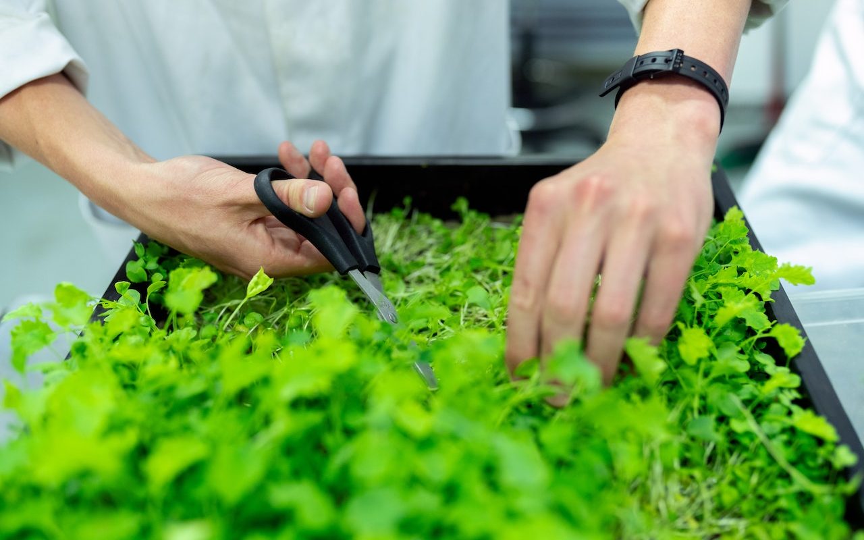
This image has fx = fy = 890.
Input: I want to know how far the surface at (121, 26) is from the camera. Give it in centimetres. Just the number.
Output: 70.8
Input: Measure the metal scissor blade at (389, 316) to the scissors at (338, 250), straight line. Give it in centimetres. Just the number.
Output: 5.1
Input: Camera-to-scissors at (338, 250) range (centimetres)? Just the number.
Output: 54.7
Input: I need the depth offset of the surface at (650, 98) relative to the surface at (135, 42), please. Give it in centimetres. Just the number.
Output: -18.9
